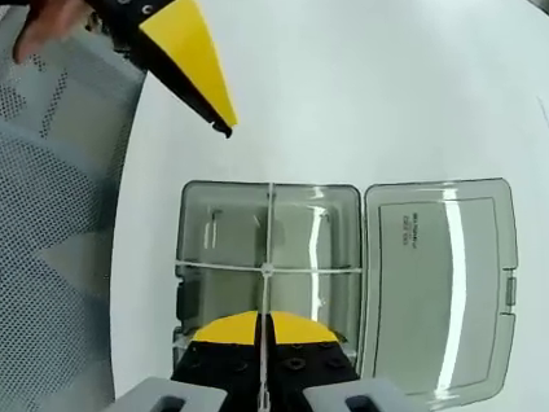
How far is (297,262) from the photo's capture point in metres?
0.205

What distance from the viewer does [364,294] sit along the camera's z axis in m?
0.158

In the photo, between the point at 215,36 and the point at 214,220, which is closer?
the point at 214,220

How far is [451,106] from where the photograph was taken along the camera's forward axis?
24.3 centimetres

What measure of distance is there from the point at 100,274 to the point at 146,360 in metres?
0.097

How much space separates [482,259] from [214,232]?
20.4 centimetres

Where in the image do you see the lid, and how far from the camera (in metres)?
(440, 277), 0.157 metres

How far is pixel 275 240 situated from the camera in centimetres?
20.8

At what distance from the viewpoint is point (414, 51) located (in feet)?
0.855

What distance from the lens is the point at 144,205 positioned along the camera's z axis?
0.217 m

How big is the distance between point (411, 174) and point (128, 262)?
0.848 ft

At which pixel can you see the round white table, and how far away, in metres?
[402, 70], 0.252 metres

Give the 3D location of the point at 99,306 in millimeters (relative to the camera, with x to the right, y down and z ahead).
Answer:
(-167, 101, 212)

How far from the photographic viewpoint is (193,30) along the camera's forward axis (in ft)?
0.230

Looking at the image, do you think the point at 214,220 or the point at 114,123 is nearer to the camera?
the point at 214,220

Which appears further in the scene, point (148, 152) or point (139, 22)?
point (148, 152)

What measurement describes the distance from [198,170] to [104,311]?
0.169 meters

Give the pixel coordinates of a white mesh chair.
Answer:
(26, 303)

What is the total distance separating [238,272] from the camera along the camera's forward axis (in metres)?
0.202

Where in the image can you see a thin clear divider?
[260,236]

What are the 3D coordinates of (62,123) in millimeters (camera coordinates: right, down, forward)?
(-191, -73, 184)
